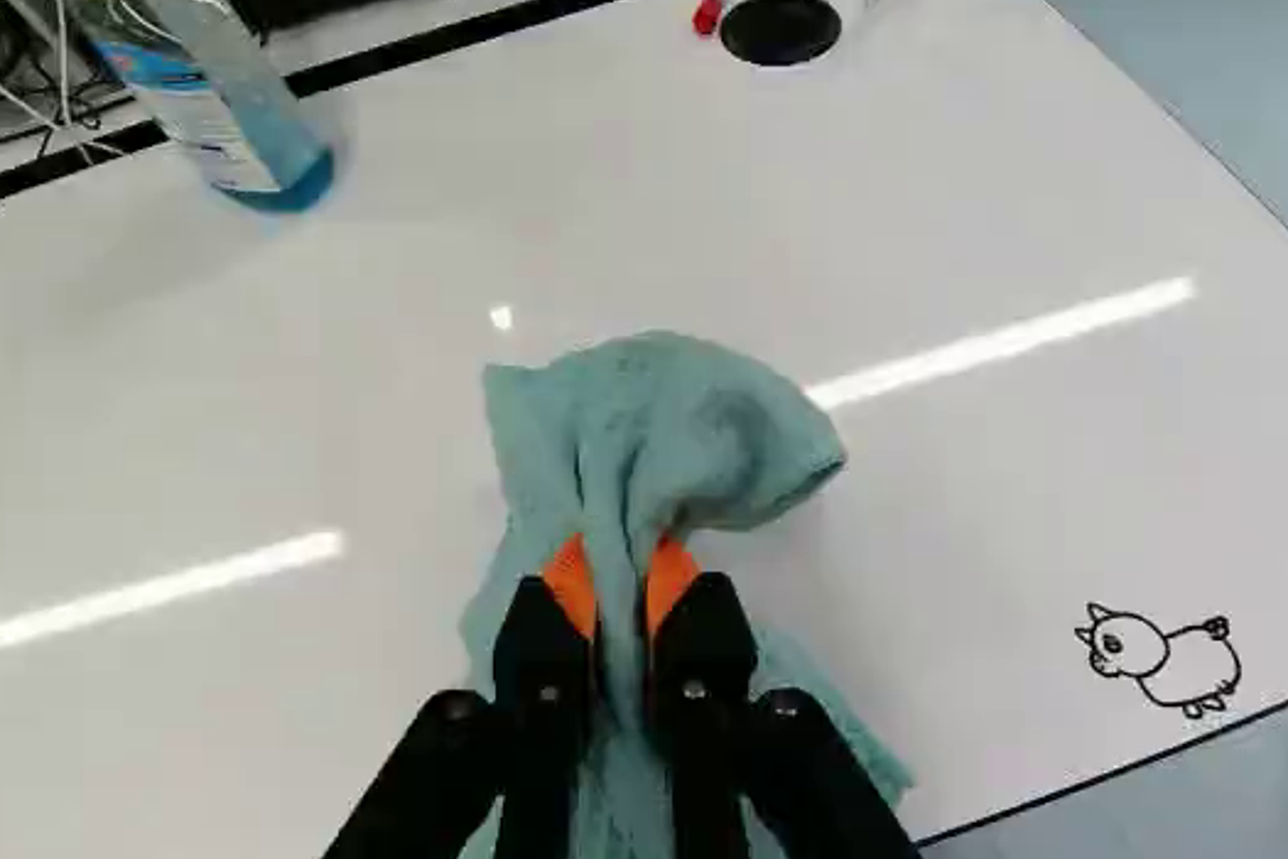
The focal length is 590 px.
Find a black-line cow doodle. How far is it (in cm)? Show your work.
Location: (1186, 668)
Opposite edges: (1090, 656), (1239, 670)
Size in the image = sqrt((1239 - 1090)^2 + (670 - 656)^2) = 150 px
True size: about 6.2 cm
Distance from the camera = focal length * true size / size in the image = 590 * 6.2 / 150 = 24.4 cm
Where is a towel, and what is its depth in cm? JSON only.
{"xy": [646, 435], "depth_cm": 18.7}
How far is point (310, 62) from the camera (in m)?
0.490
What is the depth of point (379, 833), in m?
0.098
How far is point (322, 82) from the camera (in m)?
0.484
